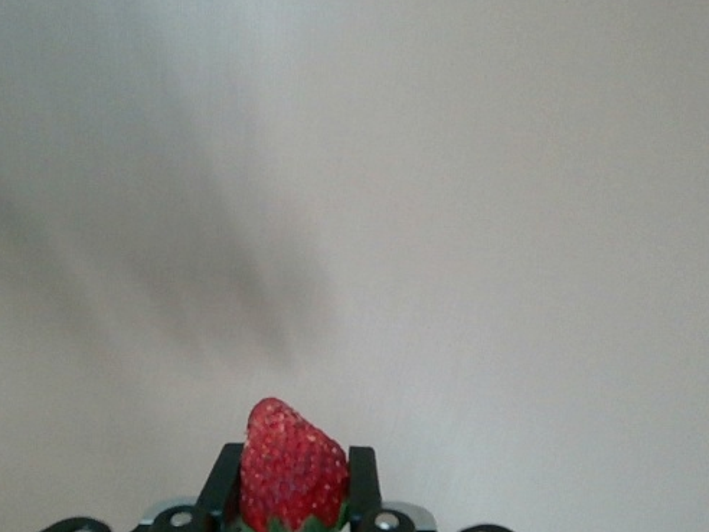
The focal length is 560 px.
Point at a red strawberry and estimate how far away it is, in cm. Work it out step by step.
Position in the image: (294, 476)
Edge pixels: (241, 475), (348, 475)
Size in pixels = 348 - 241 = 107 px
True size ≈ 2.6 cm
Depth = focal length · true size / size in pixels = 560 · 2.6 / 107 = 13.6 cm
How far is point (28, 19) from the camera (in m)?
0.211
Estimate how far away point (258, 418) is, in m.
0.148
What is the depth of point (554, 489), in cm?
25.1
